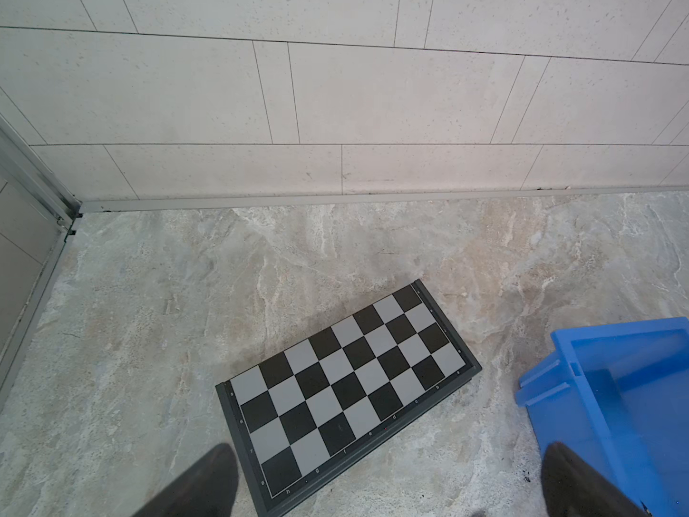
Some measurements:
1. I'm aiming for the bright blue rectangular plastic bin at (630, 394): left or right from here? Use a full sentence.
Relative to the gripper, the bright blue rectangular plastic bin at (630, 394) is on the right.
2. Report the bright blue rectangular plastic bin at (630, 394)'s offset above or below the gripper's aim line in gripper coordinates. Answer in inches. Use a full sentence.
For the arm to point straight at the bright blue rectangular plastic bin at (630, 394), its up/down shift in the gripper's own frame is 8in down.
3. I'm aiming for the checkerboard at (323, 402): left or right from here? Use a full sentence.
Relative to the gripper, the checkerboard at (323, 402) is on the left.
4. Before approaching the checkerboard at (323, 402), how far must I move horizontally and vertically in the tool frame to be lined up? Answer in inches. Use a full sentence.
To line the gripper up with the checkerboard at (323, 402) in its own frame, it should move 3in left and 6in down.
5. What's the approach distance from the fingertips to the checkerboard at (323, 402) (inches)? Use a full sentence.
The forward distance from the fingertips along the tool axis to the checkerboard at (323, 402) is 6in.
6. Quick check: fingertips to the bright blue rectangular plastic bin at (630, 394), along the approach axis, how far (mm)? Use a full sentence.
The fingertips would draw even with the bright blue rectangular plastic bin at (630, 394) after a forward move of 212mm.
